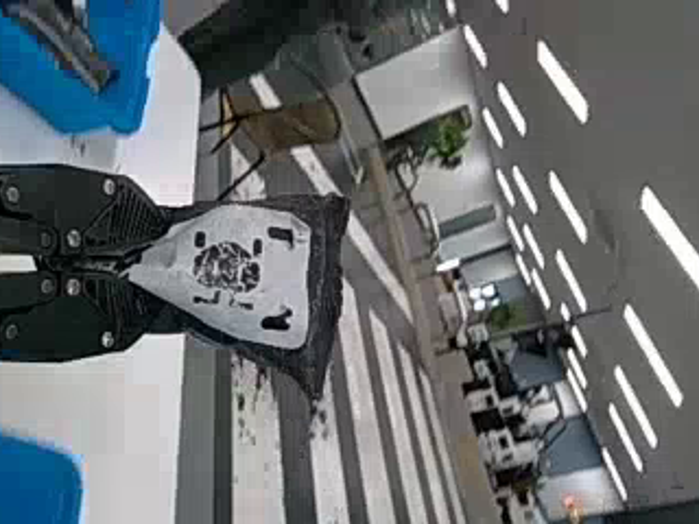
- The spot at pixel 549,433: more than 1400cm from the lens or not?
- nope
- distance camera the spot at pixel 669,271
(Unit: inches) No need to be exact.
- 164in
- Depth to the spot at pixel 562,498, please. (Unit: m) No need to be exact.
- 7.06m
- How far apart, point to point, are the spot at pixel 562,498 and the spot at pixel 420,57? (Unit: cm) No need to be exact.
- 672cm
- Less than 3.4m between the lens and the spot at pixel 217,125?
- yep
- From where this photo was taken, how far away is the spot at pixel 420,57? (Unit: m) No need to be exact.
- 6.96m
